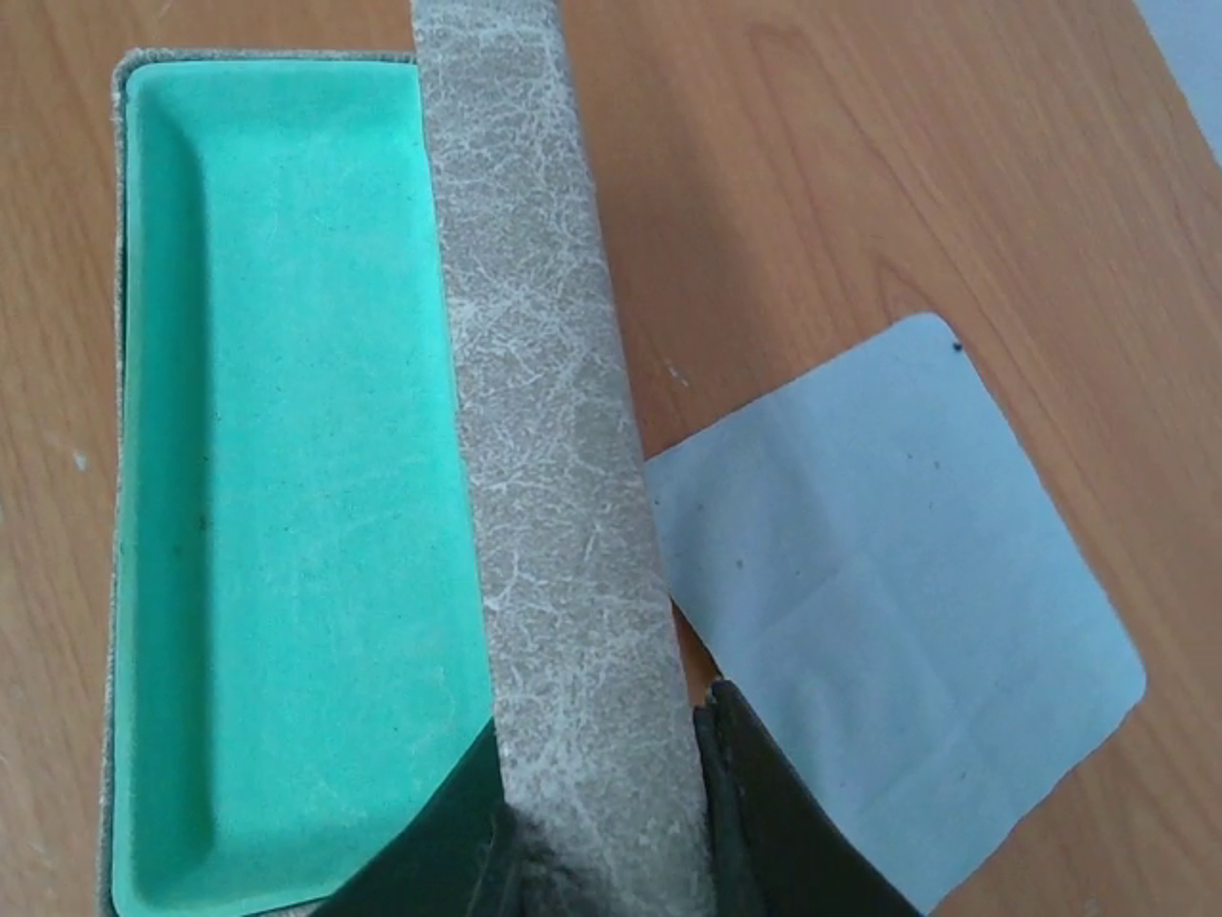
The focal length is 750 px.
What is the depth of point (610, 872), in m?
0.061
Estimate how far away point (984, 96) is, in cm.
28.1
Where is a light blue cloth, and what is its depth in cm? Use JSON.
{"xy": [875, 568], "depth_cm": 21.5}
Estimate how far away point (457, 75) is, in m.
0.079
